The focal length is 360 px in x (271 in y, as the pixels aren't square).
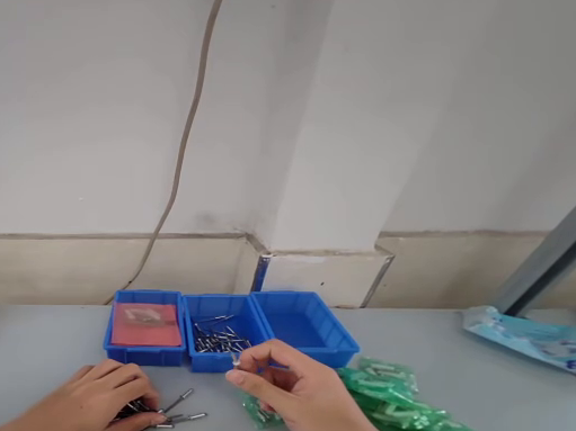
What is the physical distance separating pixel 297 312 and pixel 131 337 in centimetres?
27.3

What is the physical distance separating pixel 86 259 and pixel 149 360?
0.278 metres

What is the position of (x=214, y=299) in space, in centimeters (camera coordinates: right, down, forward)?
(-9.6, 15.9, 50.7)

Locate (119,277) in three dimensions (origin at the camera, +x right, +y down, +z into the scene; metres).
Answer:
(-0.279, 0.134, 0.569)

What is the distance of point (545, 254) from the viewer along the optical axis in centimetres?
63.4

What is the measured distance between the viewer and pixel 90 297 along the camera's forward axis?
57.7cm

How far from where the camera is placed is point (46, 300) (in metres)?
0.549

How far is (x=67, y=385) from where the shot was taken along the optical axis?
10.51 inches

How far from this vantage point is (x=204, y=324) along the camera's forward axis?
1.572 ft

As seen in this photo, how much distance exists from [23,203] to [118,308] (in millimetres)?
277

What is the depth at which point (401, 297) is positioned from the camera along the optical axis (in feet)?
2.477

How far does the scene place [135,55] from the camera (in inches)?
17.82

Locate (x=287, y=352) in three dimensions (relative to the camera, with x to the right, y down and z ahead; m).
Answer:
(0.006, 0.165, 0.325)

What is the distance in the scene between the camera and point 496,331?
23.04 inches

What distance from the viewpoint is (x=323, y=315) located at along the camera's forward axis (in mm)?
518
